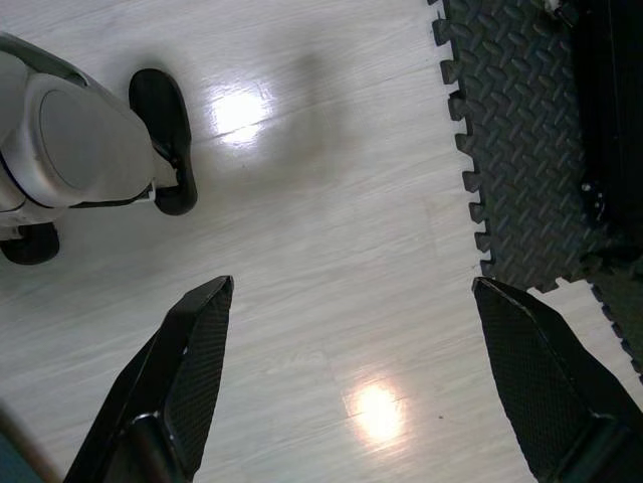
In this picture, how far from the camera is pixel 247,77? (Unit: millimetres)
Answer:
about 550 millimeters
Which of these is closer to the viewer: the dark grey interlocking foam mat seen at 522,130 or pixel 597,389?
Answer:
pixel 597,389
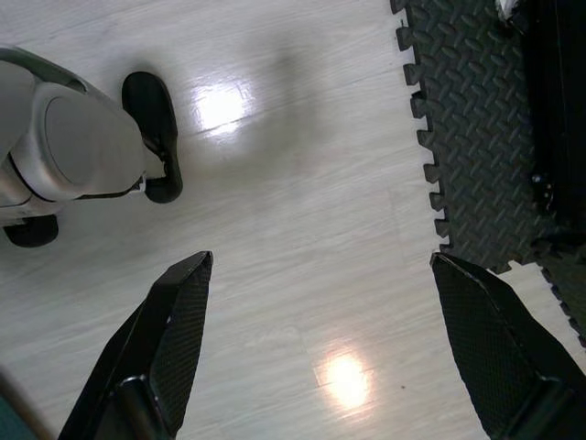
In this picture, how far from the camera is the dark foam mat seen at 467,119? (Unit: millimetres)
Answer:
about 600 millimeters
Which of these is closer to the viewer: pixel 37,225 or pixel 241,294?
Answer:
pixel 37,225
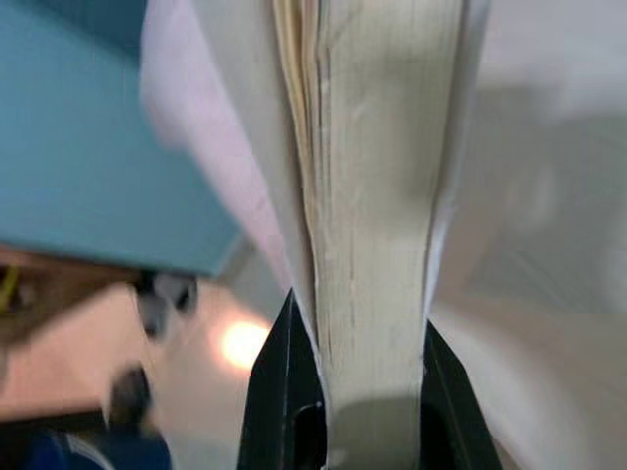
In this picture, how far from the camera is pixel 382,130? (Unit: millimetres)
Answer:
about 61 millimeters
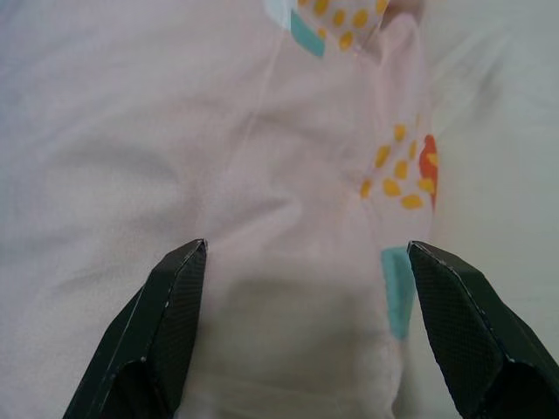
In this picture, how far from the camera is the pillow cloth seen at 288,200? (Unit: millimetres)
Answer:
about 125 millimeters
